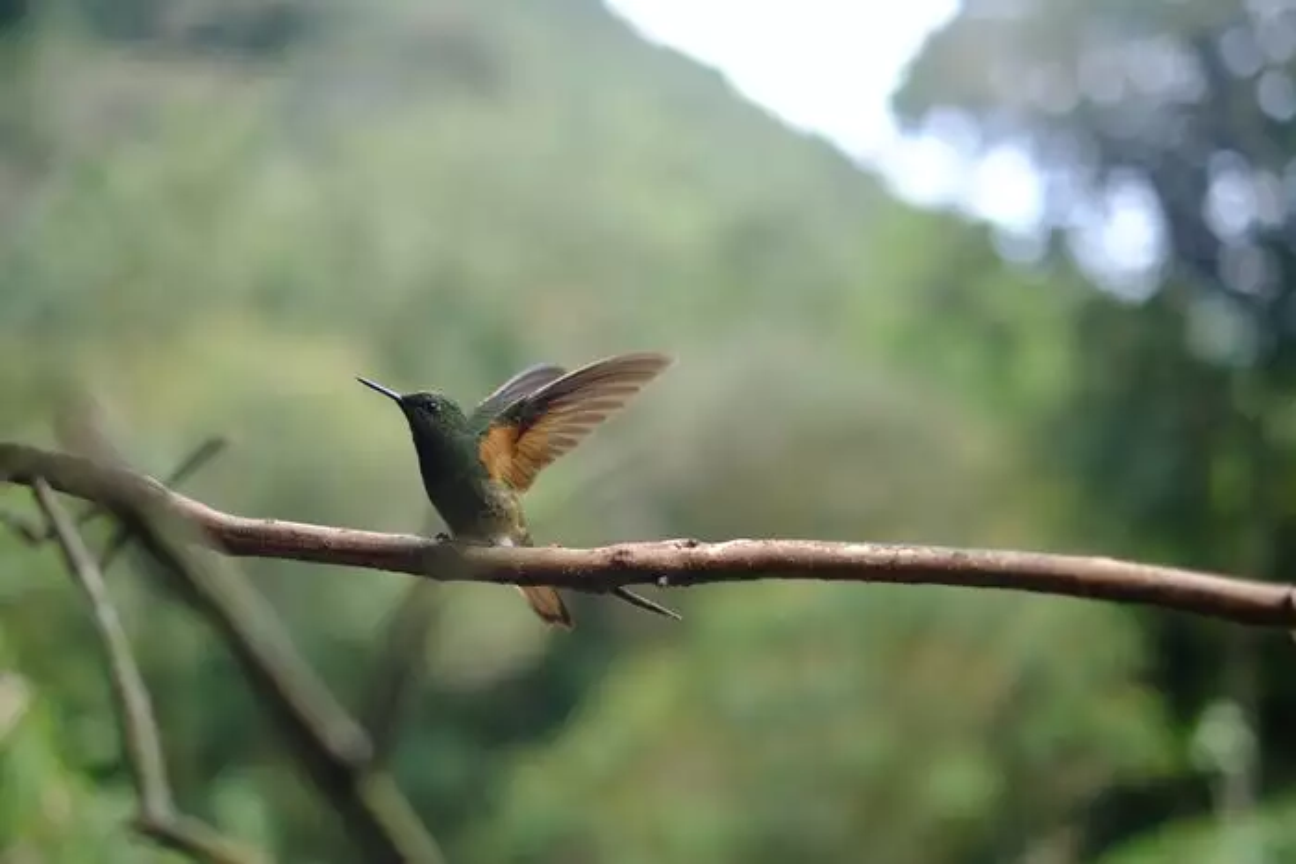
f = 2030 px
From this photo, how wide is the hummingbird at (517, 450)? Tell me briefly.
8.2cm wide.
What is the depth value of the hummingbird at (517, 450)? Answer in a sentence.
I'd estimate 62.9cm.
